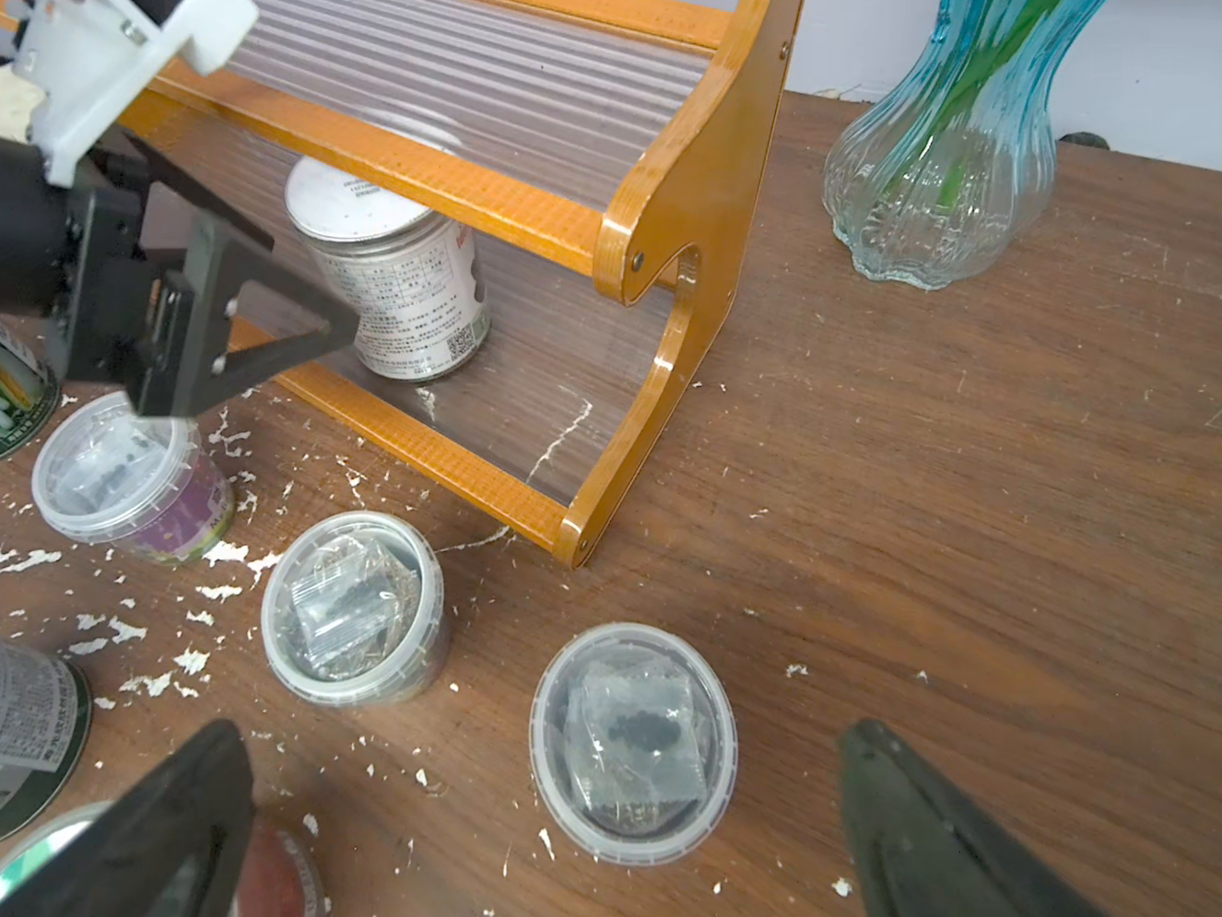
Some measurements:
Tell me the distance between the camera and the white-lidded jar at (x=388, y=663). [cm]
22.4 cm
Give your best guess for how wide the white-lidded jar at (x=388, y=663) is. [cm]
7.0 cm
